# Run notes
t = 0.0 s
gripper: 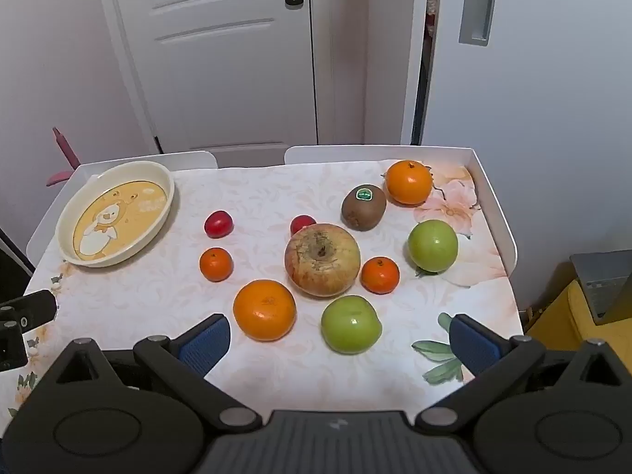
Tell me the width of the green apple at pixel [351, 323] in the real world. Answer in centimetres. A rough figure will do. Somewhere near 5 centimetres.
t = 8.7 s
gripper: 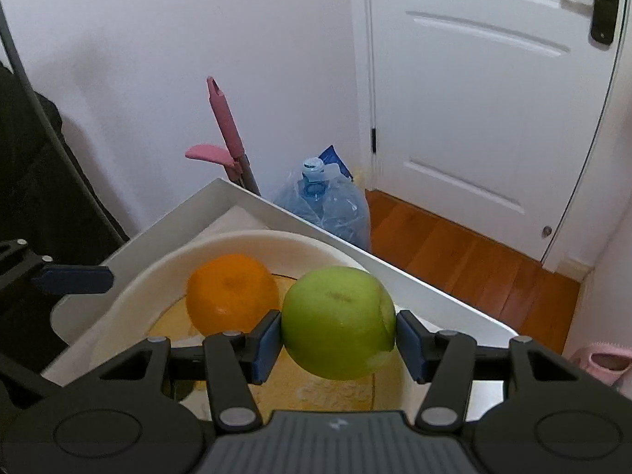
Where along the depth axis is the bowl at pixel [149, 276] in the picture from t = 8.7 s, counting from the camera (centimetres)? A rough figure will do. Close to 22 centimetres.
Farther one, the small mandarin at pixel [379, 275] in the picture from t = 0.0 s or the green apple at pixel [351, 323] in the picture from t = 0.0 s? I think the small mandarin.
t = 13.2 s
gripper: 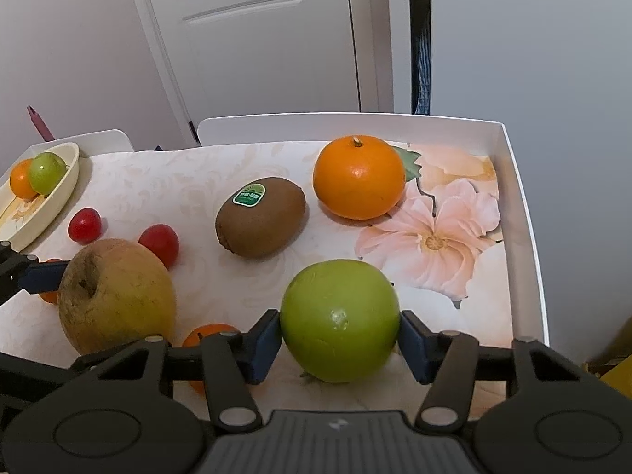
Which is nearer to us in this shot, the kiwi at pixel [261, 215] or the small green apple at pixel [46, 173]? The kiwi sits closer.
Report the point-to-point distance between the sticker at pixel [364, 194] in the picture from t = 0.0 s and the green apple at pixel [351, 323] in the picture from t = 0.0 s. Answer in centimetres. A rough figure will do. It's about 17 centimetres.
